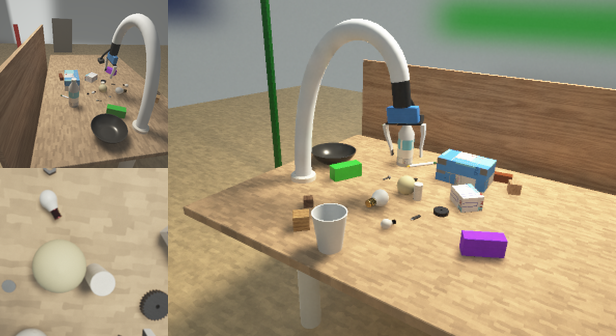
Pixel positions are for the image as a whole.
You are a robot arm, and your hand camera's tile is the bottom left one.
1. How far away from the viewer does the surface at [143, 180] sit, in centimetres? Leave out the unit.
25.6
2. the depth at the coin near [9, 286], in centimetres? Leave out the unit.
24.3
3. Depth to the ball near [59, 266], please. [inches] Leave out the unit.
7.3
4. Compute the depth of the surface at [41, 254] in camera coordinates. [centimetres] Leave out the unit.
19.4
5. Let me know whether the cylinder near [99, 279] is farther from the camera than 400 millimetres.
No.
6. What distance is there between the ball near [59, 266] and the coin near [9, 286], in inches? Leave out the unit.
4.1
